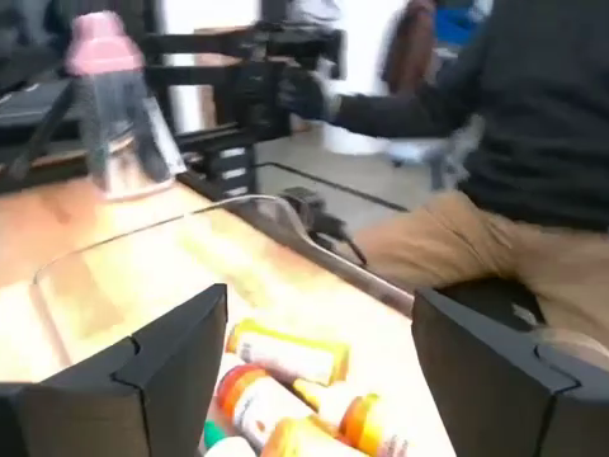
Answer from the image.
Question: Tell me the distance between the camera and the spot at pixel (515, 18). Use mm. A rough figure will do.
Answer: I'd estimate 725 mm.

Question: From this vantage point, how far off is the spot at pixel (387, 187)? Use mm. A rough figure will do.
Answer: 2980 mm.

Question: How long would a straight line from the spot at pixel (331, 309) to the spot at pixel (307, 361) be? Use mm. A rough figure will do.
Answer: About 105 mm apart.

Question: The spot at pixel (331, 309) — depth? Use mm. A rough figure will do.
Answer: 374 mm from the camera.

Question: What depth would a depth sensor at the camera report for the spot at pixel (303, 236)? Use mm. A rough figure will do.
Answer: Its depth is about 464 mm.

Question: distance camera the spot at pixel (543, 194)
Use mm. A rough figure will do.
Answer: Roughly 730 mm.

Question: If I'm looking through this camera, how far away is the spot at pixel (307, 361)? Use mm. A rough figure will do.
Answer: It's about 272 mm away.

